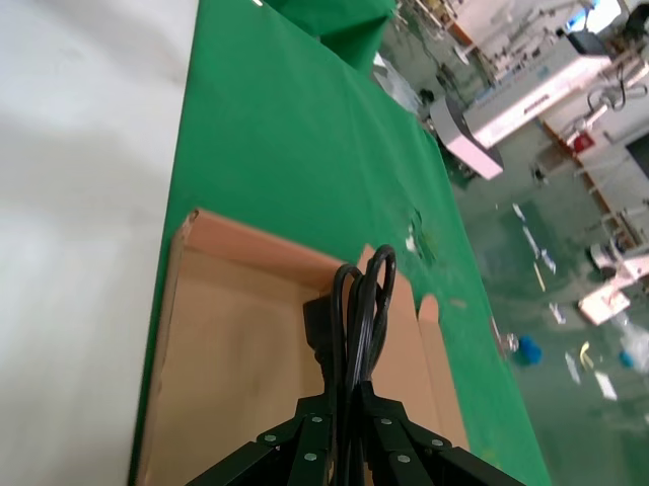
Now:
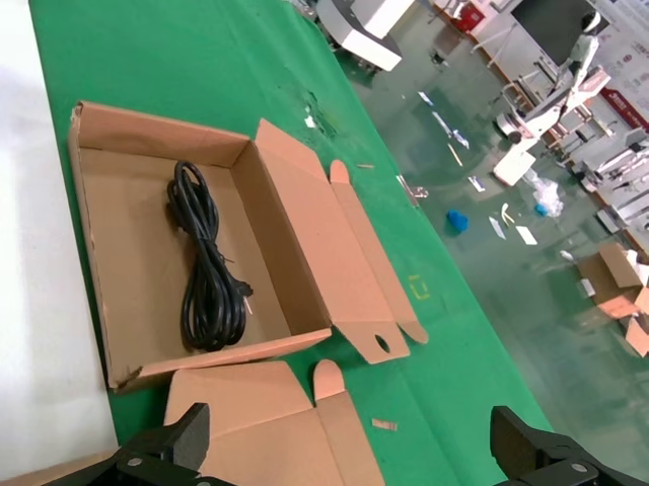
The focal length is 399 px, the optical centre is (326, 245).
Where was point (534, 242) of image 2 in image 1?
[613, 395]
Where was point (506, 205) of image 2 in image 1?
[587, 344]
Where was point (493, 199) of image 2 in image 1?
[573, 334]
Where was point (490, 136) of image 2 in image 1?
[580, 263]
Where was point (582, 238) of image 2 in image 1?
out of view
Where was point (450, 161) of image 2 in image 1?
[531, 278]
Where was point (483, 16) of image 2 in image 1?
[592, 143]
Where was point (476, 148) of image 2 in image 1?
[562, 273]
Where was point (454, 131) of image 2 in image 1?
[543, 251]
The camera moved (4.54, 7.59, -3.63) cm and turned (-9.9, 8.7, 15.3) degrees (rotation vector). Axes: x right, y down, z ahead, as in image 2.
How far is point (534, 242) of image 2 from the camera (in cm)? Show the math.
Match in image 1: (613, 395)
Lens distortion: small
With the camera's turn undone = (613, 395) rotated by (9.9, -8.7, -15.3) degrees = (539, 249)
Disparity in y = 249 - 242 = 7 px, too small to triangulate
Estimated depth ~ 361.1 cm
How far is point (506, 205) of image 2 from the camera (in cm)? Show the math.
Match in image 1: (587, 344)
Lens distortion: small
With the camera's turn undone = (587, 344) rotated by (9.9, -8.7, -15.3) degrees = (512, 211)
Disparity in x = 512 - 506 = 6 px, too small to triangulate
Estimated depth ~ 369.1 cm
